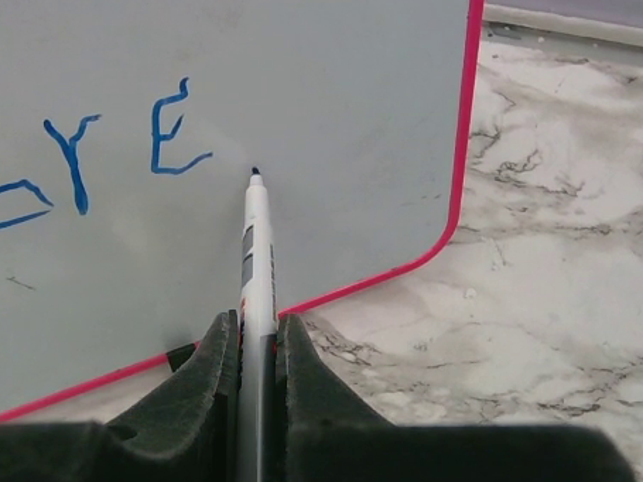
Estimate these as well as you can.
Is point <452, 33> in front of point <52, 51>, as seen from the camera?
(A) Yes
(B) No
Answer: (B) No
Depth of the grey-white marker at <253, 280> from the viewer?
(A) 3.6 cm
(B) 7.5 cm
(C) 15.3 cm
(D) 31.5 cm
Answer: (C) 15.3 cm
How much farther from the viewer is point <543, 96> than the board at <369, 54>?
(A) 24.2 cm
(B) 12.0 cm
(C) 34.3 cm
(D) 17.1 cm
Answer: (D) 17.1 cm
What is the range offset of the lettering at <74, 167> behind point <44, 9>?
(A) 3.1 cm
(B) 2.0 cm
(C) 1.3 cm
Answer: (A) 3.1 cm
Camera distance of point <248, 211>?
(A) 9.5 cm
(B) 68.1 cm
(C) 35.3 cm
(D) 18.3 cm
Answer: (D) 18.3 cm
